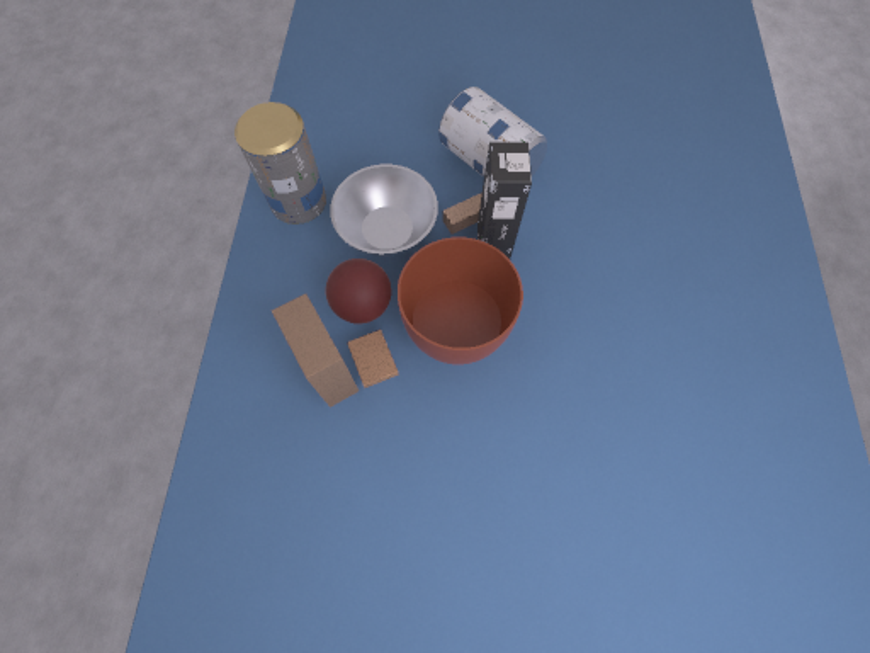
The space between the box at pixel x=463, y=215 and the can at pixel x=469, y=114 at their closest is 1.7 cm.
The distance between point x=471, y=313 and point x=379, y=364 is 11.2 cm.
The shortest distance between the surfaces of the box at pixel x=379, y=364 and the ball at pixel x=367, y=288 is 1.2 cm.
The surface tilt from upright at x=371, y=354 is 90 degrees.
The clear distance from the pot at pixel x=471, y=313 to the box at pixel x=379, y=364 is 2.6 cm.
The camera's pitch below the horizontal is 68 degrees.
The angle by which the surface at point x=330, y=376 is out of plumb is 0 degrees.
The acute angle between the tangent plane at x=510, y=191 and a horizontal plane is 89 degrees.
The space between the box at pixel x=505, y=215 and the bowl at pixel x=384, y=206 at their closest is 4.6 cm.
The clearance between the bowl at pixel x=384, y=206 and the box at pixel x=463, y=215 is 1.4 cm.
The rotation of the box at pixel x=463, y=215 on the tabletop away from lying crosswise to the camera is 29 degrees.
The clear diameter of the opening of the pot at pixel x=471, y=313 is 11.3 cm.
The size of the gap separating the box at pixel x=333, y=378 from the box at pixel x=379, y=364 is 0.6 cm.
